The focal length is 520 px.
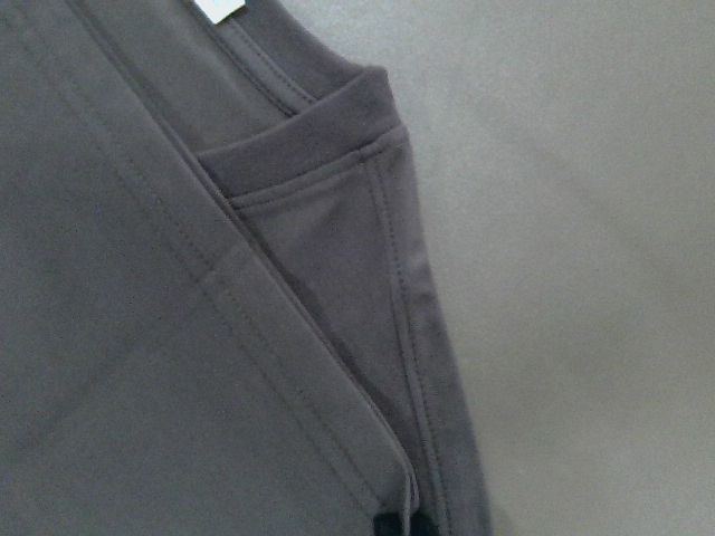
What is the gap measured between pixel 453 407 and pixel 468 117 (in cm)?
8.7

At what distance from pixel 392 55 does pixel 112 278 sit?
0.112 meters

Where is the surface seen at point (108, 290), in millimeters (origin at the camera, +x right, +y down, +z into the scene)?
(-79, 8, 164)

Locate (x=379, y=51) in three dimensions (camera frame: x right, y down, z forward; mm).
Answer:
(6, -66, 159)

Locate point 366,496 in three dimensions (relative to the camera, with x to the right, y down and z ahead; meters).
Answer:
(0.002, 0.068, 0.152)

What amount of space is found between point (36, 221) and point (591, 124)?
0.176 m

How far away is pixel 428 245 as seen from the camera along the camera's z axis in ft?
0.509

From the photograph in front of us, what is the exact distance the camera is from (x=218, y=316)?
0.160 meters

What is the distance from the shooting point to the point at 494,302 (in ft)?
0.502

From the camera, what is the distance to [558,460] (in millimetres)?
150

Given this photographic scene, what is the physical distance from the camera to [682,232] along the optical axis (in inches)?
5.85

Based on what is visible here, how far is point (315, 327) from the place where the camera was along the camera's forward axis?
15.7cm

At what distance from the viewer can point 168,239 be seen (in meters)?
0.161

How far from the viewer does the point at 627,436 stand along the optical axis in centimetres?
14.8

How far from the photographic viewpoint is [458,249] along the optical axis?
15.4 cm

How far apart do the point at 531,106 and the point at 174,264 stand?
4.66 inches

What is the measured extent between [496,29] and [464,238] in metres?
0.064

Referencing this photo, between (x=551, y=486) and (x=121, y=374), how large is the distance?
135 millimetres
